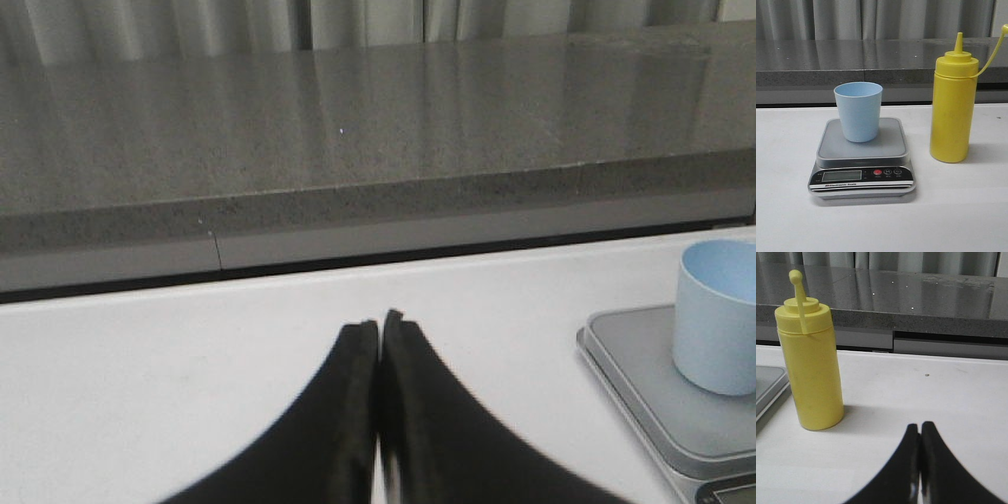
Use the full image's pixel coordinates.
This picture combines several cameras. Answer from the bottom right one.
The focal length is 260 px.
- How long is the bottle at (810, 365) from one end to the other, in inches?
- 8.1 inches
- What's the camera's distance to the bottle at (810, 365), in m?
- 0.309 meters
